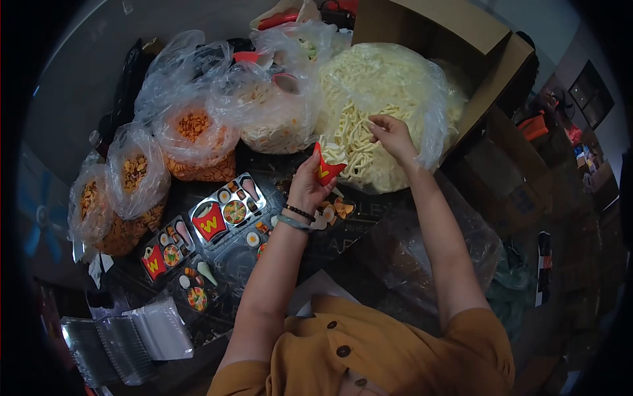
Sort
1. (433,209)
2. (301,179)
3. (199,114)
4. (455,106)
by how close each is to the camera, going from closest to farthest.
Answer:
(433,209)
(301,179)
(455,106)
(199,114)

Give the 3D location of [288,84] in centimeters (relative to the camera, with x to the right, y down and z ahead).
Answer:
(-9.5, -28.0, 43.9)

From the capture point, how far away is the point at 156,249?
37.7 cm

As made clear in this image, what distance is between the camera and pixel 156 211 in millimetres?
414

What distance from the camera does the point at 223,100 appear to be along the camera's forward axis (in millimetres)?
360

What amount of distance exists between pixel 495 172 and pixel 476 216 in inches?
9.32

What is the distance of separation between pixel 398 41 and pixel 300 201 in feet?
1.986

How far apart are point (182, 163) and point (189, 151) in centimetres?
6.7

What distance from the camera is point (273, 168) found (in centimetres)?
52.4

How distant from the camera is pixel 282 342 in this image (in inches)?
9.32

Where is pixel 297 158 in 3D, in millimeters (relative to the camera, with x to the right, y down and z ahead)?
(-78, -105, 533)

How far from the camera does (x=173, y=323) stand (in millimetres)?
324

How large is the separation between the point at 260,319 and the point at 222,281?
18.9 centimetres

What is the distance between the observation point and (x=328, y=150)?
414 mm

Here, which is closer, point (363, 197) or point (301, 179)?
point (301, 179)

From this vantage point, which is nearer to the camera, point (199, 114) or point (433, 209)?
point (433, 209)

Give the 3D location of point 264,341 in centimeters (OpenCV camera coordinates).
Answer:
(-9.4, 21.5, 23.8)

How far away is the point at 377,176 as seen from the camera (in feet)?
1.600

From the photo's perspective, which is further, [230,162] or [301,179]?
[230,162]

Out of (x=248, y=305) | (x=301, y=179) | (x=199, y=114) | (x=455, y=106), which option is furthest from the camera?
(x=199, y=114)

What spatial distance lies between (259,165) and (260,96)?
8.08 inches

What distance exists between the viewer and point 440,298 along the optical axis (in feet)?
0.890

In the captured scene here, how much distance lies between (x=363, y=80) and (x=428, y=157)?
31.6cm
